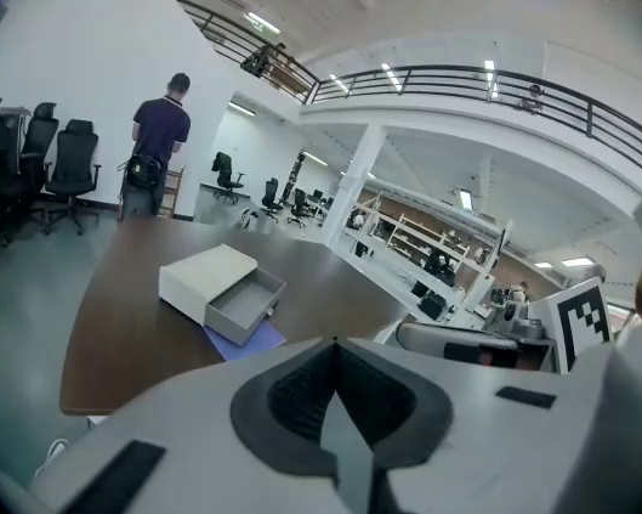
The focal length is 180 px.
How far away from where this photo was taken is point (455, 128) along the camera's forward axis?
60.87 inches

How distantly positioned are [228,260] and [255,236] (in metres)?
0.496

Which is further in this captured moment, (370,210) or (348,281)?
(370,210)

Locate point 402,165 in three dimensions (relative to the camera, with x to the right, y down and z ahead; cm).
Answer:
(198.1, -223.0, 392.9)

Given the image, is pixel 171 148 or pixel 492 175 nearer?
pixel 171 148

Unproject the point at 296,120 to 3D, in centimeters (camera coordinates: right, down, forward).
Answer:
(-63.2, -334.7, 384.7)

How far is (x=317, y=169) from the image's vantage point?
5997mm

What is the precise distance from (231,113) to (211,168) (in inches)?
61.28

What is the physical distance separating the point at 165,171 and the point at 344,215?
2332mm

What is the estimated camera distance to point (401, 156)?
370.7 cm

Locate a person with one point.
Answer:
(162, 136)

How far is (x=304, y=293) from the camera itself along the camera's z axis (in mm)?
685

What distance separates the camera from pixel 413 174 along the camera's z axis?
14.329 ft

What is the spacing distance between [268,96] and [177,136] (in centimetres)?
331.6

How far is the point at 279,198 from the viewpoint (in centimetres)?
605.8

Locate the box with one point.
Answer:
[206,278]

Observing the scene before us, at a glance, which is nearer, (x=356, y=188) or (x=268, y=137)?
(x=356, y=188)

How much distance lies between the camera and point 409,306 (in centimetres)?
210.8

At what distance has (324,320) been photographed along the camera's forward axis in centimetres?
58.6
